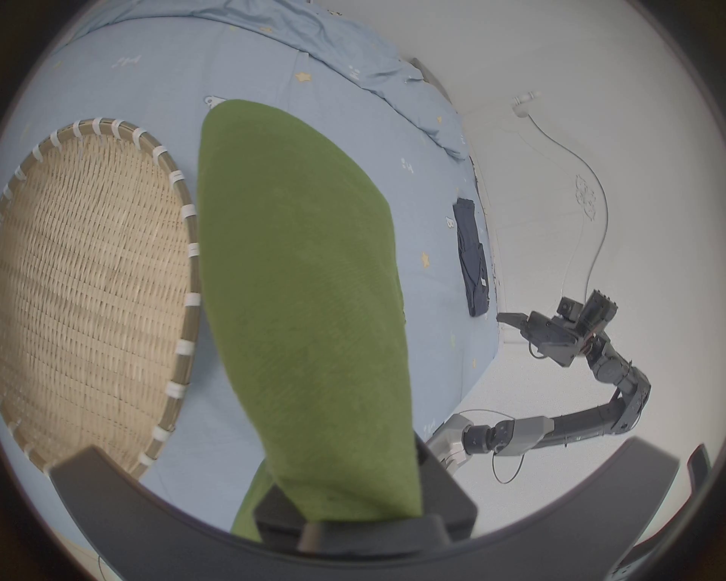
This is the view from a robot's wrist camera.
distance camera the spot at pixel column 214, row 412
5.8 inches

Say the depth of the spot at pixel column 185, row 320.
3.6 inches

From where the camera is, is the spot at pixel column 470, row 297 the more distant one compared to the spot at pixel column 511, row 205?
no

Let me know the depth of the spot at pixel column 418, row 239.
16.7 inches

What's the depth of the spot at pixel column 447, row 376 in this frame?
18.4 inches

